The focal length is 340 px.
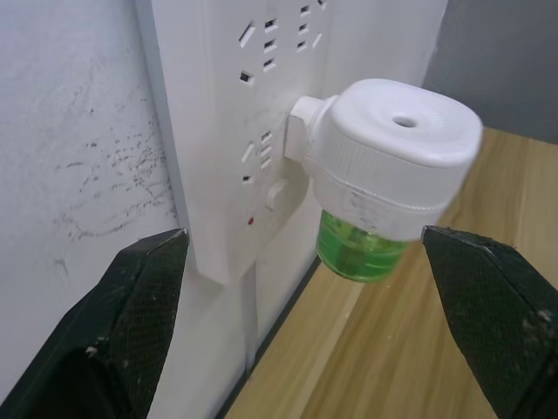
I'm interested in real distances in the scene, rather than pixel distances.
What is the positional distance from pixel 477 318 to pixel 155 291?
0.07 m

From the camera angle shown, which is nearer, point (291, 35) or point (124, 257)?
point (124, 257)

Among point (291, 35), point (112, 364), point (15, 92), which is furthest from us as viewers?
point (291, 35)

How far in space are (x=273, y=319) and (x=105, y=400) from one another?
0.34 meters

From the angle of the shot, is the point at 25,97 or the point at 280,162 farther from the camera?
the point at 280,162

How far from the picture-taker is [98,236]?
0.402 feet

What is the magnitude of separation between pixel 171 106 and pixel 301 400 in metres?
0.31

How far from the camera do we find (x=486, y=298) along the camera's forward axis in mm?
73

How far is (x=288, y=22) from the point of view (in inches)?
5.07

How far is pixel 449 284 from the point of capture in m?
0.09

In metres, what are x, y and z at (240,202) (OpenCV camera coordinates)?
(-0.017, -0.002, 0.154)

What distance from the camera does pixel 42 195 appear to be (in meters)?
0.10

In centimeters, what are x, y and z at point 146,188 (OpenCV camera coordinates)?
(-5.1, -0.7, 13.4)

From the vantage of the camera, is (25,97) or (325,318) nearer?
(25,97)

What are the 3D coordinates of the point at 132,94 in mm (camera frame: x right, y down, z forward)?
(-48, -37, 113)

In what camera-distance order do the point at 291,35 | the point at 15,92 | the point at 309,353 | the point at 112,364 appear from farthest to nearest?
the point at 309,353 → the point at 291,35 → the point at 15,92 → the point at 112,364

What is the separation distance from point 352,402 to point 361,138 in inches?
11.64

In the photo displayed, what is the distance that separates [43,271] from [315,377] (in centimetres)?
29.5

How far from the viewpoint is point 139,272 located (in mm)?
69

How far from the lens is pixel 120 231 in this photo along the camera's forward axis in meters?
0.13

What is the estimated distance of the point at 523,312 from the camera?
62 millimetres

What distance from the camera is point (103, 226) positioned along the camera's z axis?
12.2cm
